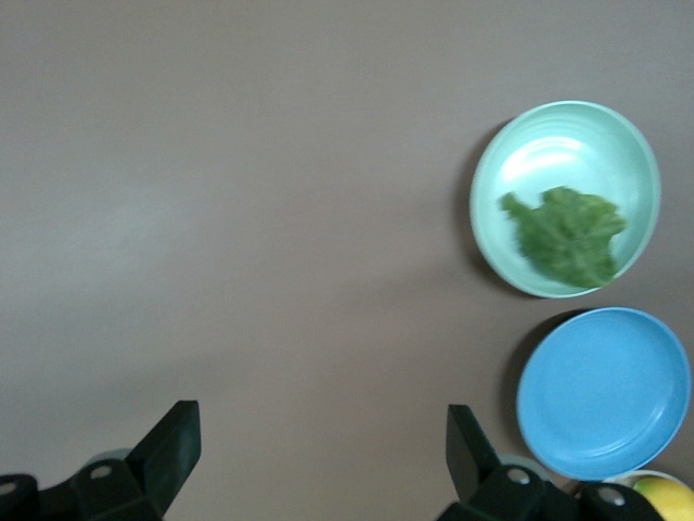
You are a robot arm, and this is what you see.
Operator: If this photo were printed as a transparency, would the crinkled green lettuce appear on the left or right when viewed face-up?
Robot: right
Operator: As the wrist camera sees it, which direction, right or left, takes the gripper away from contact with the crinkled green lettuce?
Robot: left
